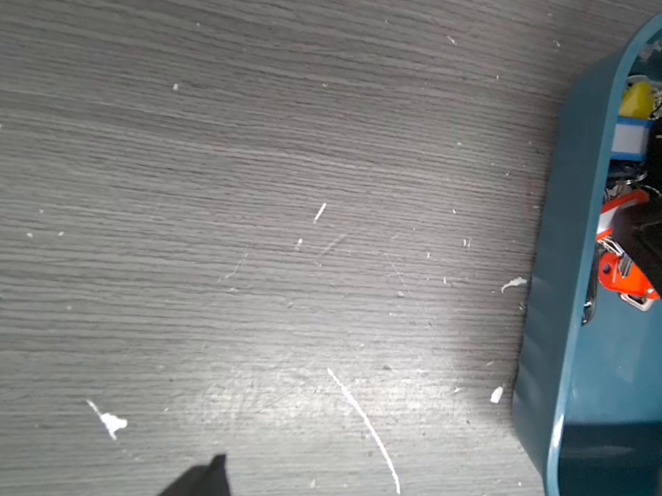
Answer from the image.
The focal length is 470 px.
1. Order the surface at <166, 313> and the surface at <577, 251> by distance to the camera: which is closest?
surface at <577, 251>
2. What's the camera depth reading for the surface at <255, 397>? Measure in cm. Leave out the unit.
24.6
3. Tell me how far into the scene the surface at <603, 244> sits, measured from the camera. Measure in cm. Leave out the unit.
24.1
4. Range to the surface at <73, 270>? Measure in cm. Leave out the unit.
23.3
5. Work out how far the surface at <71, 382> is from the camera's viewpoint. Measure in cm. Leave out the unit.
24.0
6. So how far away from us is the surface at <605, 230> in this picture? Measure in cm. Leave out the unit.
23.2
